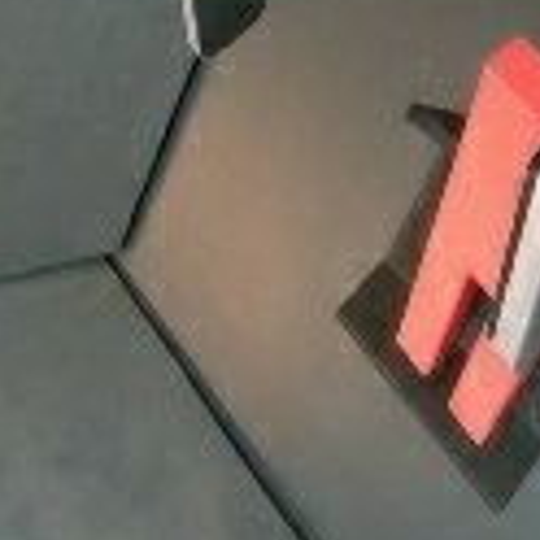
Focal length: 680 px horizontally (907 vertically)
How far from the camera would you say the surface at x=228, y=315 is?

The depth is 0.475 meters.

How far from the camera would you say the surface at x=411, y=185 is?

The depth is 0.391 meters.

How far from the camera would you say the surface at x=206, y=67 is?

The depth is 0.470 meters.

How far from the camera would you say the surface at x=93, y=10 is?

The depth is 0.452 meters.

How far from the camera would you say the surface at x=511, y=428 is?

The depth is 0.353 meters.

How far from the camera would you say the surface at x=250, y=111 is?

The depth is 0.452 meters.

